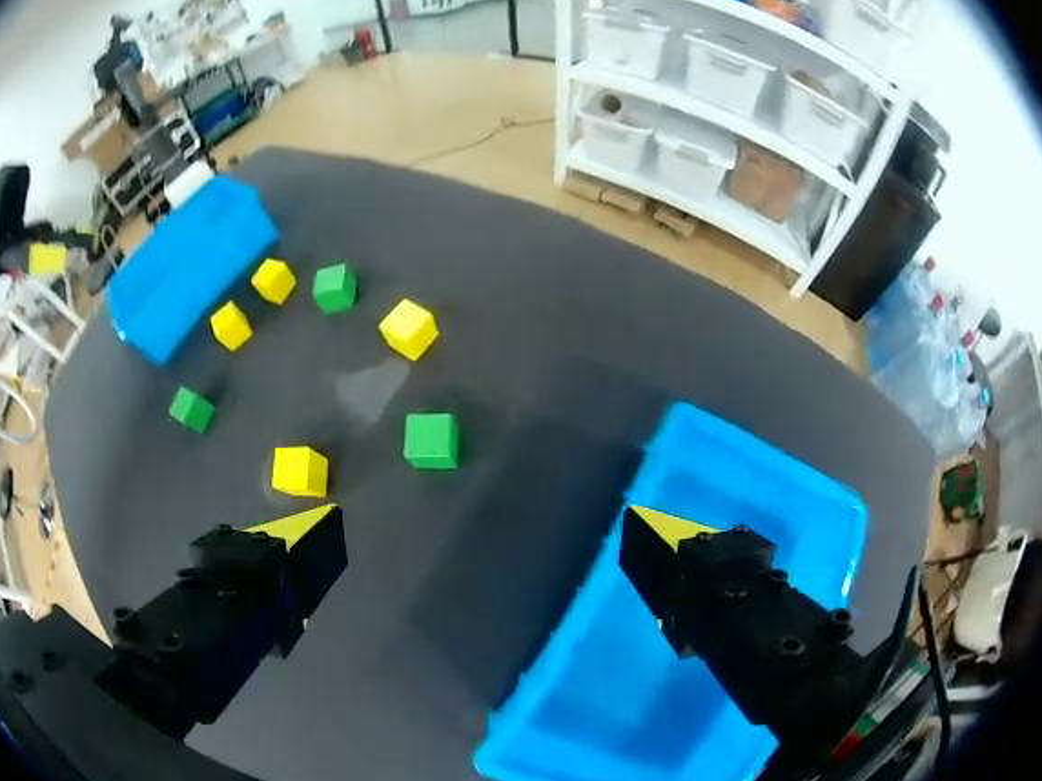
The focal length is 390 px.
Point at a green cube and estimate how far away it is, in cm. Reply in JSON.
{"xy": [430, 439], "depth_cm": 23.5}
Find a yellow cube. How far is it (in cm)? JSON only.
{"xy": [297, 470], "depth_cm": 22.9}
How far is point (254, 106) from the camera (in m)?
2.544
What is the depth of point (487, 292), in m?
0.321
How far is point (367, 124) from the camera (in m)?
1.900
